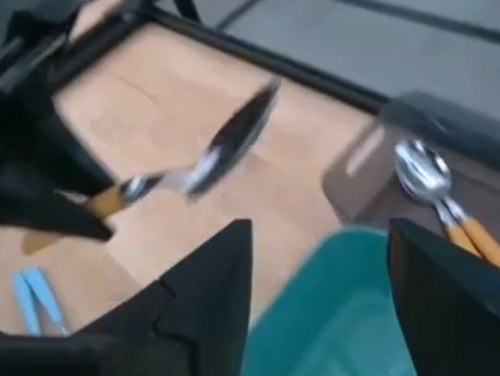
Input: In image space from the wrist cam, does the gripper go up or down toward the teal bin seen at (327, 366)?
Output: down
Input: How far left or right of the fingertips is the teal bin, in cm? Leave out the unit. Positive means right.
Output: 3.3
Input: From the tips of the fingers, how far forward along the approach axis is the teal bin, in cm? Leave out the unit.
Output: 20.5
